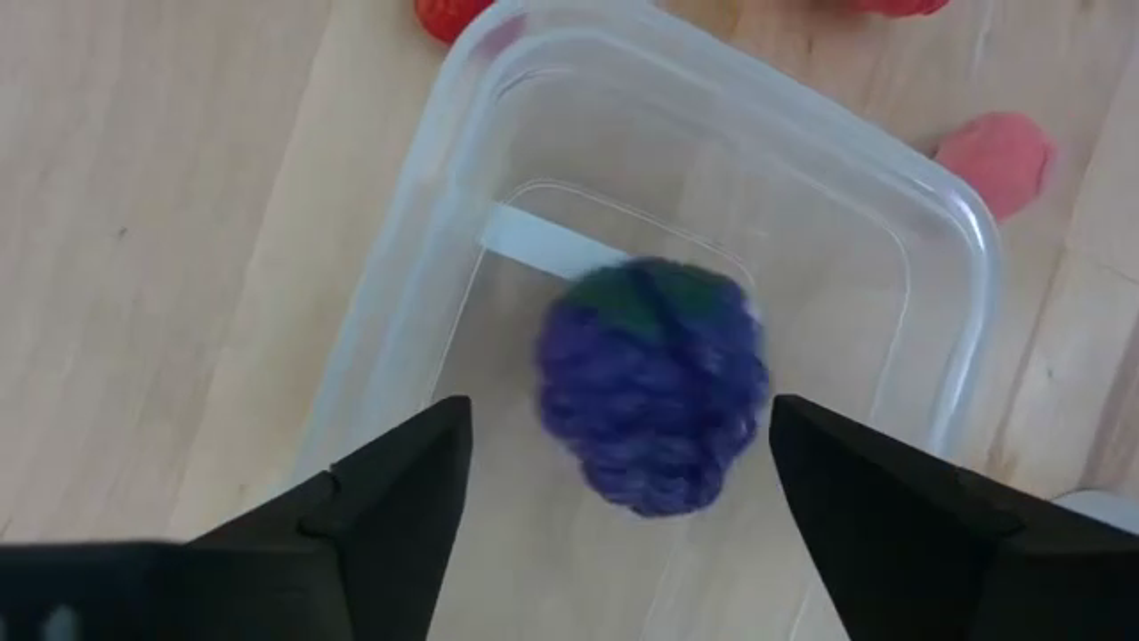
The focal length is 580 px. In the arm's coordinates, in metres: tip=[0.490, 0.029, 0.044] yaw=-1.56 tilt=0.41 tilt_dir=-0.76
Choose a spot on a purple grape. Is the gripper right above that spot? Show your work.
Purple grape: pixel (650, 385)
Going straight down, the gripper lands at: (606, 415)
Offset right in the picture ≈ 0.009 m
Offset up in the picture ≈ 0.006 m
Picture right, in the arm's axes = (cos(yaw), sin(yaw)) = (cos(-1.56), sin(-1.56)) = (0.011, -1.000)
Picture up, in the arm's axes = (-sin(yaw), cos(yaw)) = (1.000, 0.011)
Move = offset right × picture right + offset up × picture up = 0.009 × (0.011, -1.000) + 0.006 × (1.000, 0.011) = (0.006, -0.009) m
New position = tip + move = (0.490, 0.029) + (0.006, -0.009) = (0.496, 0.020) m
Distance to move = √(0.006² + (-0.009)²) = 0.011 m
Lined up (within 0.02 m)? 0.011 < 0.02, so yes
